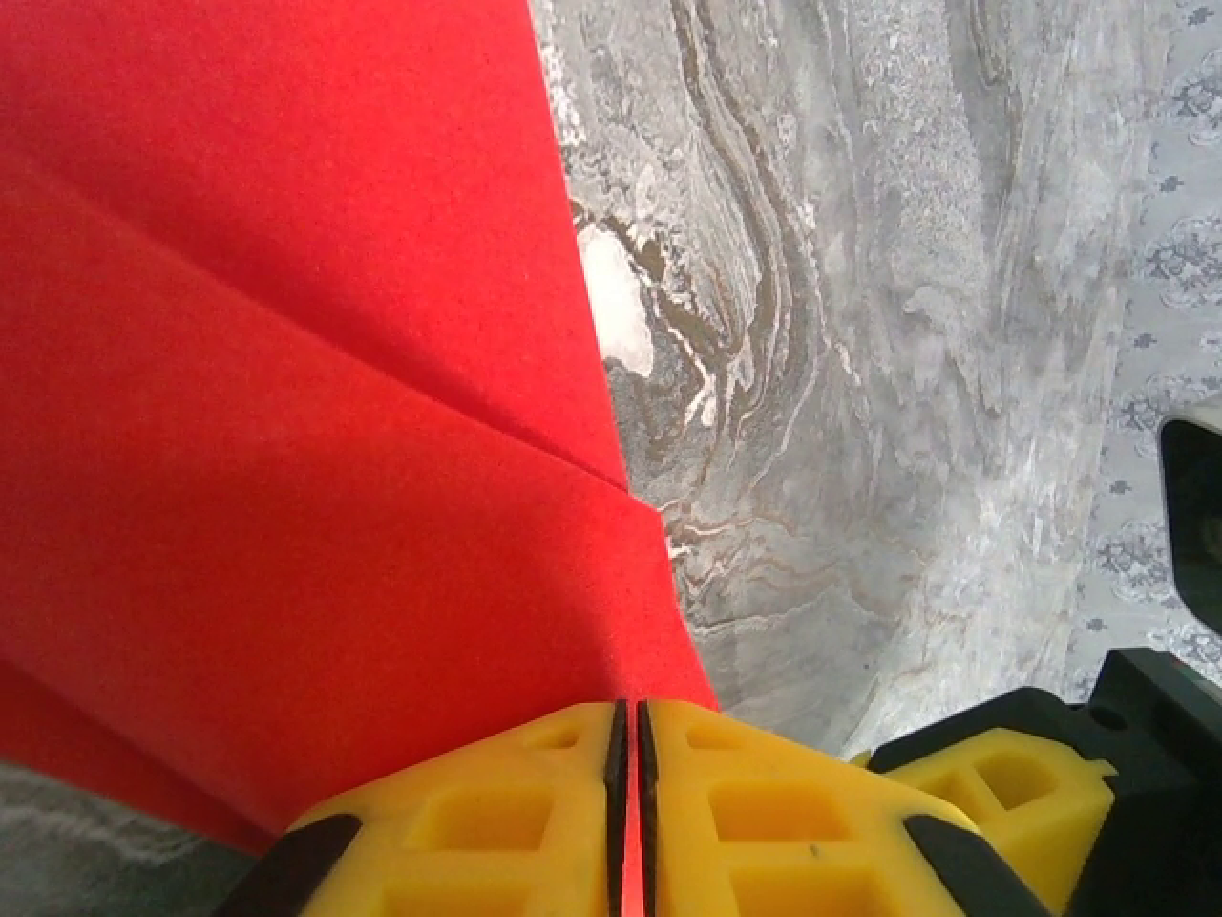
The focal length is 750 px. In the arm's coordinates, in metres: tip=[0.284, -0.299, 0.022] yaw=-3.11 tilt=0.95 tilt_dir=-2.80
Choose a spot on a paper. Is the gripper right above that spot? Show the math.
Paper: pixel (287, 384)
Spot straight below the gripper: (576, 718)
Error right in the image ≈ -0.037 m
Error up in the image ≈ 0.047 m
Image right, in the arm's axes = (cos(yaw), sin(yaw)) = (cos(-3.11), sin(-3.11)) = (-1.000, -0.032)
Image up, in the arm's axes = (-sin(yaw), cos(yaw)) = (0.032, -1.000)
Move = error right × image right + error up × image up = -0.037 × (-1.000, -0.032) + 0.047 × (0.032, -1.000) = (0.039, -0.046) m
New position = tip + move = (0.284, -0.299) + (0.039, -0.046) = (0.323, -0.345) m
Distance to move = √(0.039² + (-0.046)²) = 0.060 m
Lined up (within 0.02 m)? 0.060 ≥ 0.02, so no
